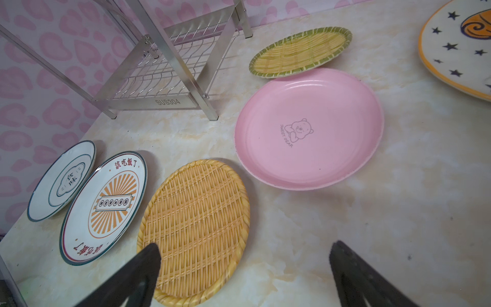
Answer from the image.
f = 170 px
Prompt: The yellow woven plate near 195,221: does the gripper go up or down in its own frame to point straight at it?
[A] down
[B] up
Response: [A] down

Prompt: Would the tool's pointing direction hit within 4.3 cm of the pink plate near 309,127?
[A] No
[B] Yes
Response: [A] No

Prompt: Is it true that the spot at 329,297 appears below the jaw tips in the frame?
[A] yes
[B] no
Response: [A] yes

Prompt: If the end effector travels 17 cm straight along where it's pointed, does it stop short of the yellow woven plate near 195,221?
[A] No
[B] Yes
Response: [A] No

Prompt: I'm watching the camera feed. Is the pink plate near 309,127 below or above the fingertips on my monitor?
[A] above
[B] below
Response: [A] above

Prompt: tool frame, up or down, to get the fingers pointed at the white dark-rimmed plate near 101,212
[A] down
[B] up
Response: [A] down

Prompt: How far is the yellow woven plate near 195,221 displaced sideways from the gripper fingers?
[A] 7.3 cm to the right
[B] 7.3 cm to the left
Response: [B] 7.3 cm to the left

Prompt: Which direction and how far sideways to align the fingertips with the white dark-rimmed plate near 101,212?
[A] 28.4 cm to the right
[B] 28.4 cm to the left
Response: [B] 28.4 cm to the left

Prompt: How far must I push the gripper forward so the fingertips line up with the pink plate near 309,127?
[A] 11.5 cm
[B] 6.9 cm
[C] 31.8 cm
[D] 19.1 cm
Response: [D] 19.1 cm

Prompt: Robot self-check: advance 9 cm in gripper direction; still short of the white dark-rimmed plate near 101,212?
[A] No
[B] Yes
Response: [B] Yes

